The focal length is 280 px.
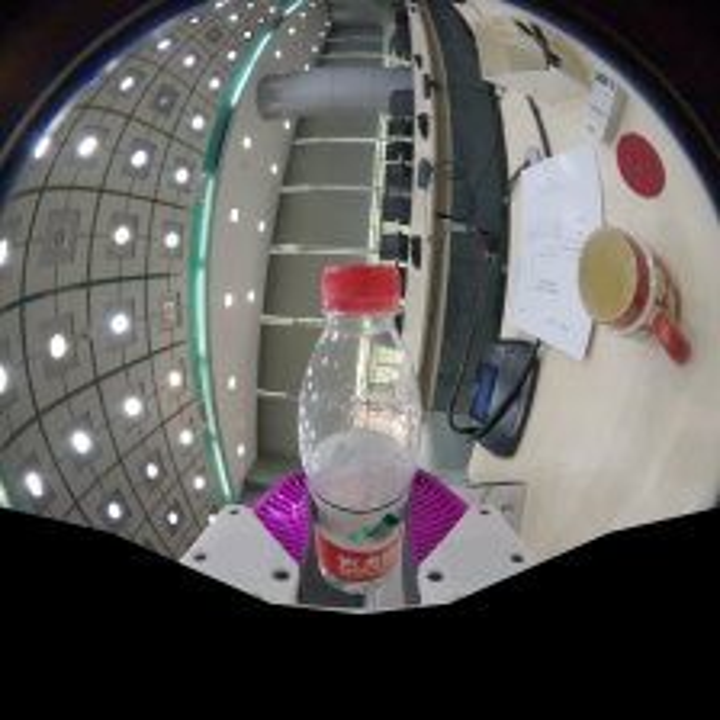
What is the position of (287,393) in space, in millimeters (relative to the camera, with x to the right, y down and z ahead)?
(-1394, 663, 5143)

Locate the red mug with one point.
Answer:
[631, 294]

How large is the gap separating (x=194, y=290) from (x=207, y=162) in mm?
1688

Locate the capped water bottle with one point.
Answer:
[361, 435]

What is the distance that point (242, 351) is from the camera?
168.05 inches

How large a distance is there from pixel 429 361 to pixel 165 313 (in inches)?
97.66

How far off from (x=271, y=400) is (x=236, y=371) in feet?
4.067

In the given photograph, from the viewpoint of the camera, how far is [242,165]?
10.012 ft

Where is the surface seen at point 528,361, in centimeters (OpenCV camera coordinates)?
(25.6, 0.5, 37.6)

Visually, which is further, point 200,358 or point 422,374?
point 200,358

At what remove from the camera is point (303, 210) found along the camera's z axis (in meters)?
4.785

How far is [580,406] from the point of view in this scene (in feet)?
0.858

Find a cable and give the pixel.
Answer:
(515, 400)

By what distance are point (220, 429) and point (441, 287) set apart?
354.0cm

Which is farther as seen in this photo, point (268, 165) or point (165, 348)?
point (268, 165)

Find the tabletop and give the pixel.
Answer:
(596, 435)

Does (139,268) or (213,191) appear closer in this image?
(139,268)

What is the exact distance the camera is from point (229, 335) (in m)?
3.776

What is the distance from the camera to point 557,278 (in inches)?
12.02

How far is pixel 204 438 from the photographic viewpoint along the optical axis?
3.148 m

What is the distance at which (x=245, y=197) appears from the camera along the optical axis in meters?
3.460
